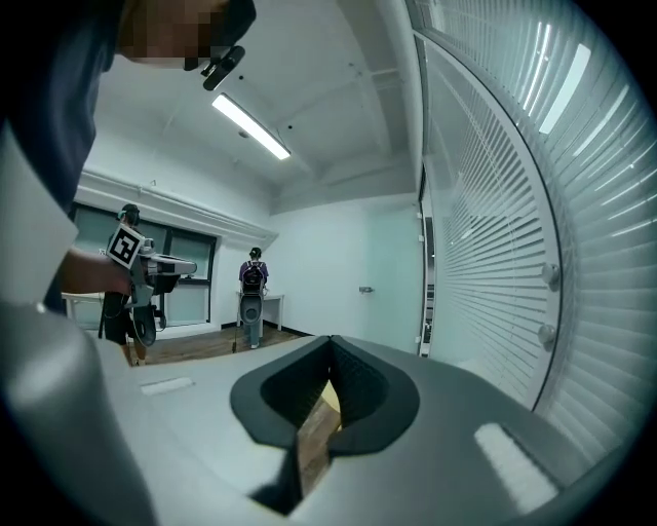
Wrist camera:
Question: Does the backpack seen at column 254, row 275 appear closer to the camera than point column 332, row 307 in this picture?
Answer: yes

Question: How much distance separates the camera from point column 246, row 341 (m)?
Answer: approx. 2.182 metres

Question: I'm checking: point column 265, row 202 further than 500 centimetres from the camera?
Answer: no

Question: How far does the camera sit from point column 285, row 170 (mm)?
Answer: approx. 2907 millimetres

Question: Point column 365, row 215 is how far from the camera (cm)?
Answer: approx. 232.5 centimetres

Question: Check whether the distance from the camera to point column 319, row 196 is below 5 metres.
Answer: yes

